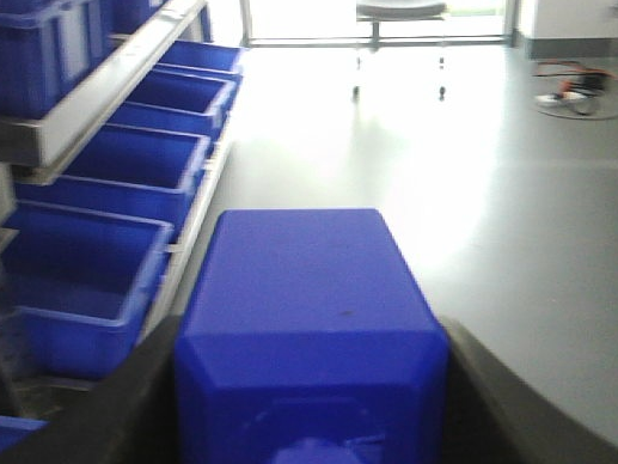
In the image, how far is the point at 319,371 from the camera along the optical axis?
90 millimetres

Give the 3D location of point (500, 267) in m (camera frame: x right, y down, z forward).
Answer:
(0.582, 0.107, 1.801)

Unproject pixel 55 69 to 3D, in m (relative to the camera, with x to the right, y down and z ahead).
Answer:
(-0.390, -0.250, 0.909)

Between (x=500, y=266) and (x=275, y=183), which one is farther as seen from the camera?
(x=275, y=183)

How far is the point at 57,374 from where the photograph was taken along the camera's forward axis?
3.852 feet

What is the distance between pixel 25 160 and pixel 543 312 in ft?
4.373

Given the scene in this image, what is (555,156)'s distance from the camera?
7.866ft

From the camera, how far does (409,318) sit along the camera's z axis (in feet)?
0.333

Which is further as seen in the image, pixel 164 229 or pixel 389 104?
pixel 389 104

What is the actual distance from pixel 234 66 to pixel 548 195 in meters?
1.322

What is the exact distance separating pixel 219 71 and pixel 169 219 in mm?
948

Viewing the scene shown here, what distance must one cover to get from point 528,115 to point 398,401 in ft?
9.565

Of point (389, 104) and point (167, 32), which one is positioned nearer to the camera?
point (167, 32)

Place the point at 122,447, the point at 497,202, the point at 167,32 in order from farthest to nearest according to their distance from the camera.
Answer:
the point at 497,202, the point at 167,32, the point at 122,447

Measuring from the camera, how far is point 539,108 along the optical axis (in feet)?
9.268

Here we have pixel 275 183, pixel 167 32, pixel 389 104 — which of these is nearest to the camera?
pixel 167 32

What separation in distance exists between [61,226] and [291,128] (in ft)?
5.006

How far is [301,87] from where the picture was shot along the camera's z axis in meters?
3.228

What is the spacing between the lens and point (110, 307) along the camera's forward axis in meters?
1.377

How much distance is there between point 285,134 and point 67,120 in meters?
1.776

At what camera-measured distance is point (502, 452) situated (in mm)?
79

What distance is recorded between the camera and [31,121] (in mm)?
877

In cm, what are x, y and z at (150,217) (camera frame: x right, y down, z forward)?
(-41.3, -3.9, 153.9)
